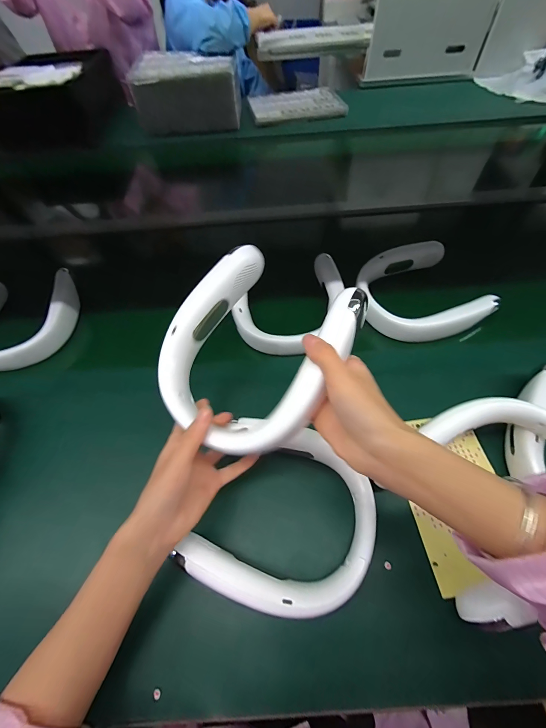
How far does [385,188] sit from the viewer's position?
1499mm

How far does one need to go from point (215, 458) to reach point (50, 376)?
37.5 cm

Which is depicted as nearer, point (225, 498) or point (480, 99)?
point (225, 498)

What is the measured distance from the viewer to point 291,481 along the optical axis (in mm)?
364

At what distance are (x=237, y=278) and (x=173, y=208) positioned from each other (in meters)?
1.174

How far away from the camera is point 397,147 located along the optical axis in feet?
4.419

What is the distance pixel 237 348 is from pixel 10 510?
38.5cm

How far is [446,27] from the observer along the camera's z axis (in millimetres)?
1056

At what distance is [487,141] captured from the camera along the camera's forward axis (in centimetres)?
124.0

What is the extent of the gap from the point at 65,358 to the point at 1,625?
379 mm

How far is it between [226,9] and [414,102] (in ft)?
2.535

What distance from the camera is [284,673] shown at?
29.6 cm

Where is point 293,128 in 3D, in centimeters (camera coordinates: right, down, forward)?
(7.4, -83.6, 105.2)

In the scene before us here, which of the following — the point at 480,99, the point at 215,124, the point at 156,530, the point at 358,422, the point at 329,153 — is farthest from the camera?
the point at 329,153

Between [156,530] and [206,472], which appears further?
[206,472]

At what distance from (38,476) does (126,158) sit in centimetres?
131.2

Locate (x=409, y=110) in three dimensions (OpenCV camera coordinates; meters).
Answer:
(0.561, -1.046, 1.222)

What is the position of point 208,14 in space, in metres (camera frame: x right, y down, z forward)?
(-0.209, -1.126, 0.956)

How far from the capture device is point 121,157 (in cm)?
121.8

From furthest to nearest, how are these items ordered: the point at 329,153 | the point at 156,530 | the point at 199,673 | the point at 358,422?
the point at 329,153 → the point at 199,673 → the point at 156,530 → the point at 358,422

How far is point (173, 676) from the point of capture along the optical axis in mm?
290

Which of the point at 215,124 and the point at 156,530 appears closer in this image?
the point at 156,530

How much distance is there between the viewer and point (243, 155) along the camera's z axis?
3.754 ft
